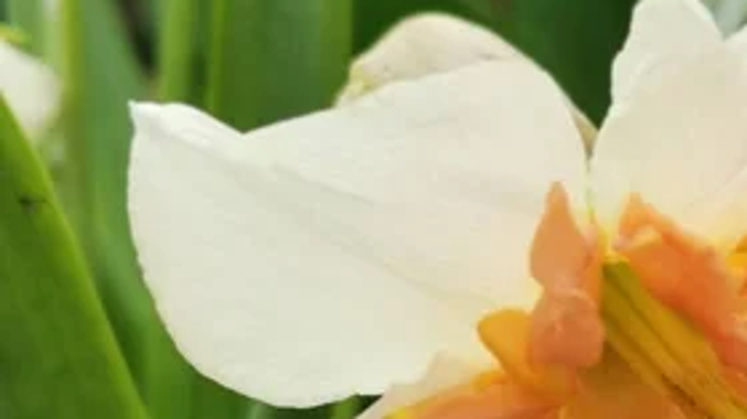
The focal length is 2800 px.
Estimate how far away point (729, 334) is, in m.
0.237
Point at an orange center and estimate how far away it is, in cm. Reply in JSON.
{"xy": [673, 385], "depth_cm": 24.7}
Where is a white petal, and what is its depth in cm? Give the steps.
Position in the image: (350, 228)
Edge pixels: (153, 292), (580, 153)
Size in the image = sqrt((580 - 153)^2 + (292 - 153)^2) = 449 px
True size: about 3.9 cm
Depth = focal length * true size / size in the image = 2800 * 3.9 / 449 = 24.3 cm
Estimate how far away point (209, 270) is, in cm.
24.0
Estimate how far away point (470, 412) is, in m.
0.239
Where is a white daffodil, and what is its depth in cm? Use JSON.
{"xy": [580, 302], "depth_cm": 23.4}
